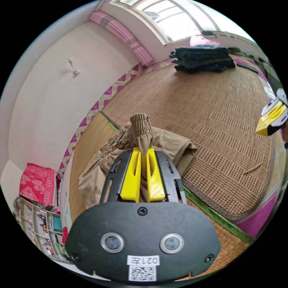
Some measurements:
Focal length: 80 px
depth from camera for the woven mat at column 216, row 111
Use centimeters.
About 36.1 cm
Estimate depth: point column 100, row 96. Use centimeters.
About 211.5 cm
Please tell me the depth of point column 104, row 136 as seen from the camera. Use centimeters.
About 97.8 cm
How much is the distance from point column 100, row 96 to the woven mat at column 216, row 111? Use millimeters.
About 2812 mm
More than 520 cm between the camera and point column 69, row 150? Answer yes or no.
No
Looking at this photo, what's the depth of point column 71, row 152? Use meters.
About 2.166 m
